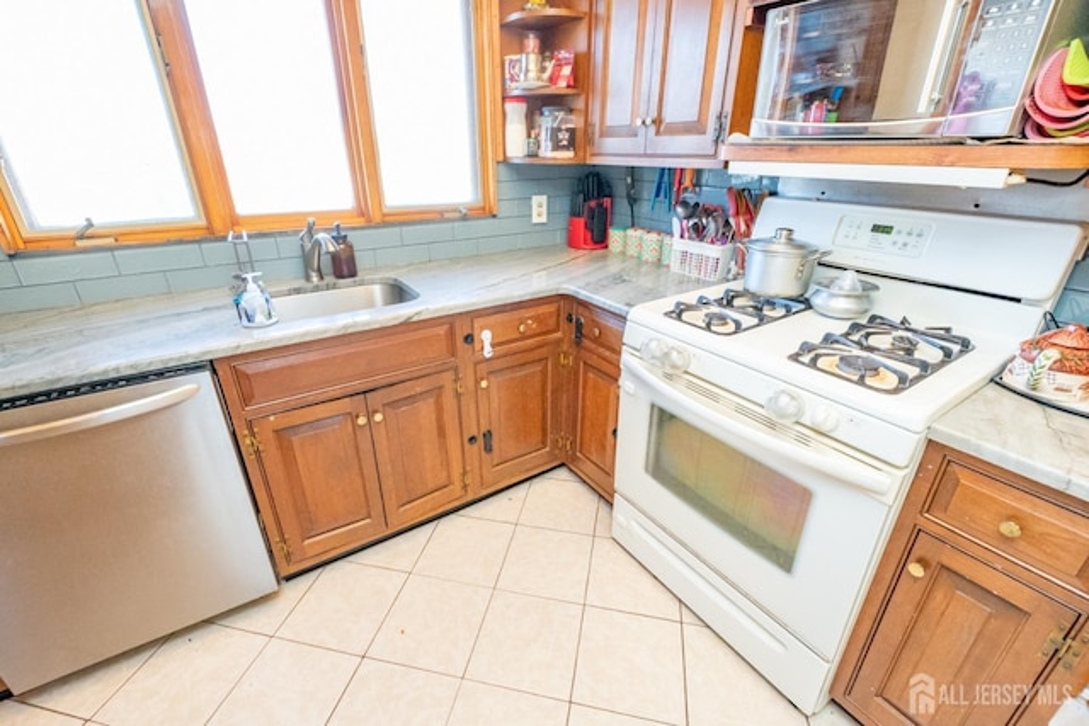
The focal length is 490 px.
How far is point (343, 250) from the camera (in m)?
1.799
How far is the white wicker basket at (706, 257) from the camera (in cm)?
174.2
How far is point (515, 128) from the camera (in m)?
2.033
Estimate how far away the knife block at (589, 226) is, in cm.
225.6
